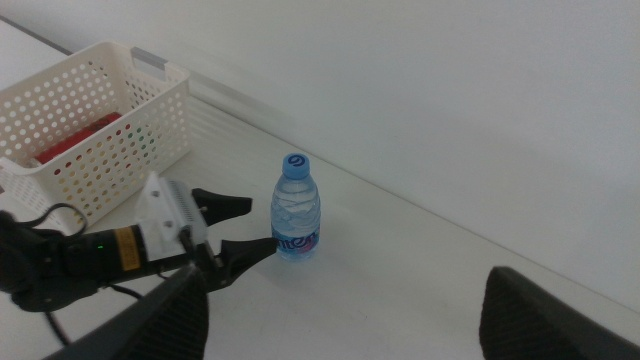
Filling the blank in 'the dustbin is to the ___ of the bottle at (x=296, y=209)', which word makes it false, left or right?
right
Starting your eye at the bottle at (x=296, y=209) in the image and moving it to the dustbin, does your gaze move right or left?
left
